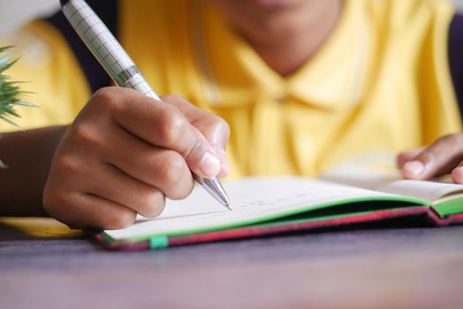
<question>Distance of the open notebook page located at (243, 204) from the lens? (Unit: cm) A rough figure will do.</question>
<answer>roughly 41 centimetres</answer>
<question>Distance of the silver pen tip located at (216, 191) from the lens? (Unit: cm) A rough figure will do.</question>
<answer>roughly 39 centimetres</answer>
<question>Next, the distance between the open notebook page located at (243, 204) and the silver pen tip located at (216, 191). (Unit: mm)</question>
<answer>roughly 18 millimetres</answer>
